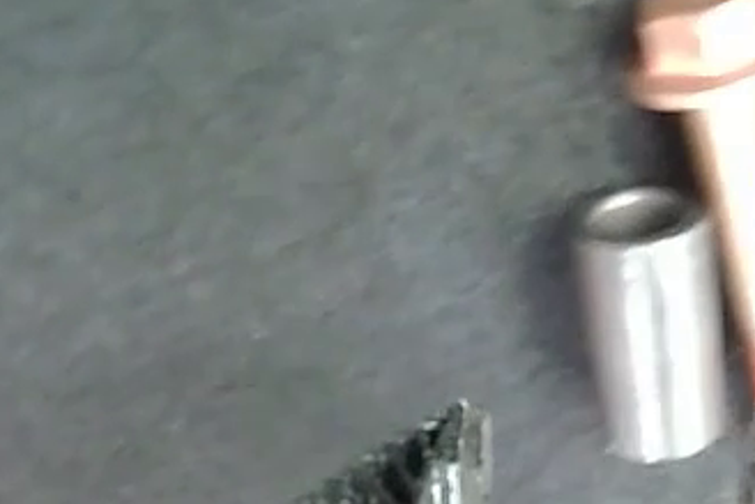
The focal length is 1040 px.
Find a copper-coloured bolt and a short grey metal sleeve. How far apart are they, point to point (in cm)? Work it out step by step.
Copper-coloured bolt: pixel (730, 123), depth ≈ 14.1 cm
Short grey metal sleeve: pixel (652, 330), depth ≈ 15.4 cm
Gap across the image ≈ 3.0 cm
Depth gap = 15.4 - 14.1 = 1.3 cm
Total distance = √(gap across the image² + depth gap²) = √(3.0² + 1.3²) = 3.3 cm
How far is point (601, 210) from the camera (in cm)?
15.3
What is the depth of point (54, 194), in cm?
16.1
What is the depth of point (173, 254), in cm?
16.5
